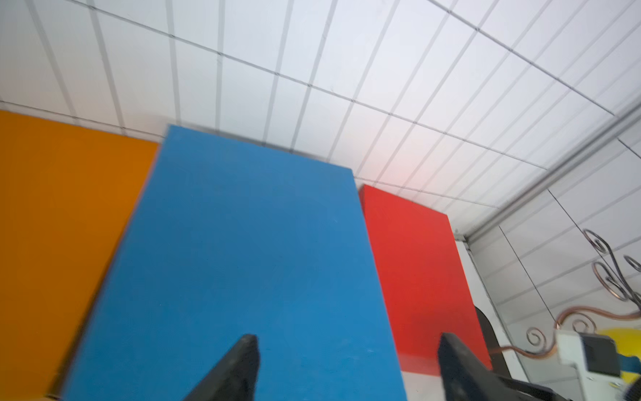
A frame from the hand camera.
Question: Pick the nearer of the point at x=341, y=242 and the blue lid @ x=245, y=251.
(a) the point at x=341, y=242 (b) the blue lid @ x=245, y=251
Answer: b

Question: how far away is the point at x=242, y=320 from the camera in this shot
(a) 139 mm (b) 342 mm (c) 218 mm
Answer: c

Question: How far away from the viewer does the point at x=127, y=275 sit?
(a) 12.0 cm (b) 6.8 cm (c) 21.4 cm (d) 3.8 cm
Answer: c

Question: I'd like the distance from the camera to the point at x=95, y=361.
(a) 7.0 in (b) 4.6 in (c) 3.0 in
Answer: a

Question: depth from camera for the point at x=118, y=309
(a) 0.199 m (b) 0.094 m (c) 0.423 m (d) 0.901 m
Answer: a

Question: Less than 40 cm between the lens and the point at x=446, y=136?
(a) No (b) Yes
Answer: a

